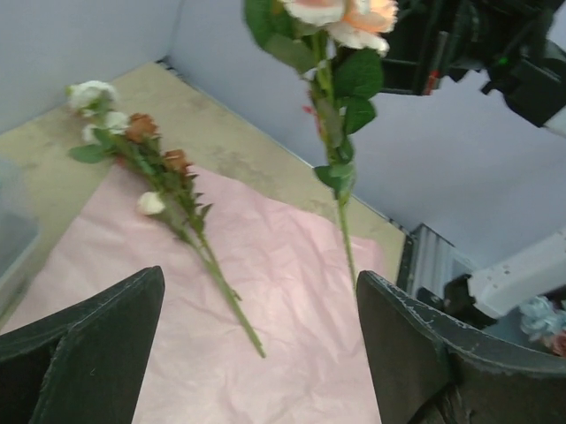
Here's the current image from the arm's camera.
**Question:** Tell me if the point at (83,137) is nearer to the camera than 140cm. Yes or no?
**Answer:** Yes.

